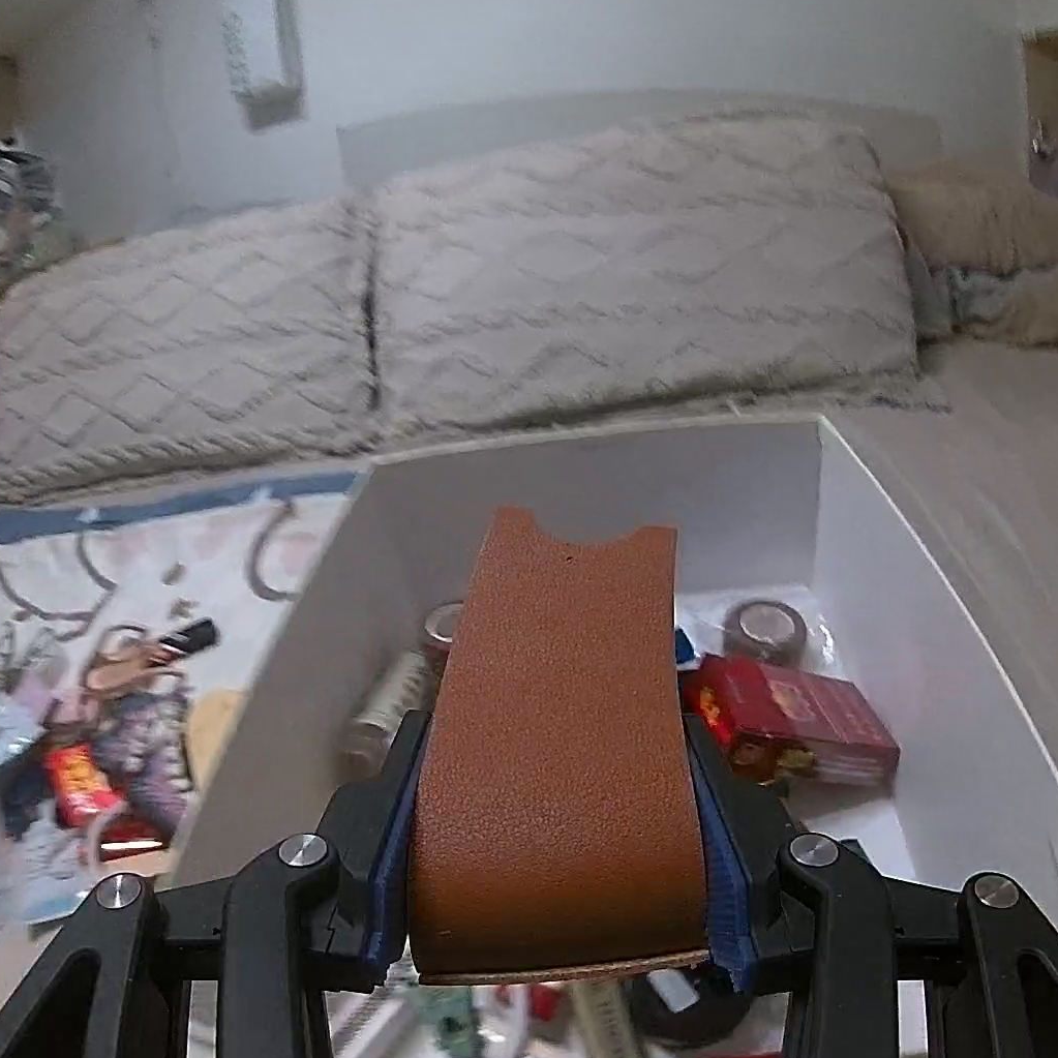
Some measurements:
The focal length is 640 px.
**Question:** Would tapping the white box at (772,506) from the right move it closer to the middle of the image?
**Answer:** Yes

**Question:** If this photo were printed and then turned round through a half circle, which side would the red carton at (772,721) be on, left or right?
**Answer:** Left

